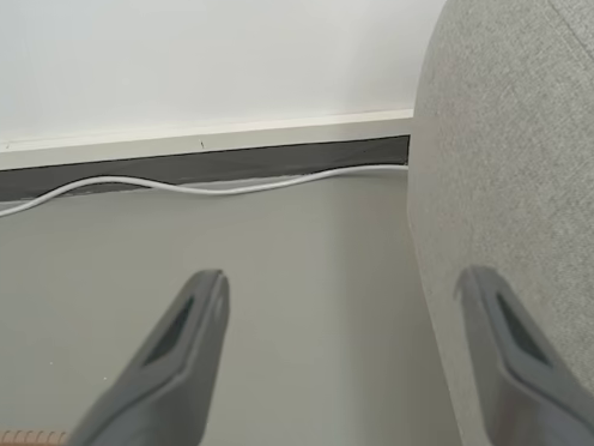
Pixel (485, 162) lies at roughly 23.9 centimetres from the camera.
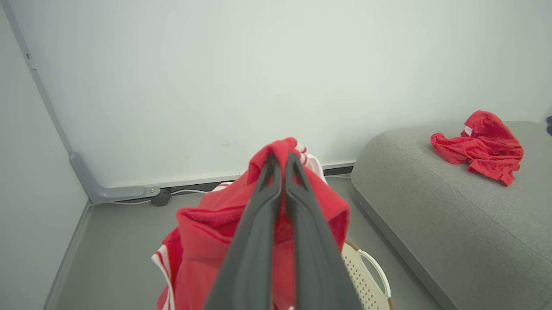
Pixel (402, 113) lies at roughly 81.0 centimetres from the camera.
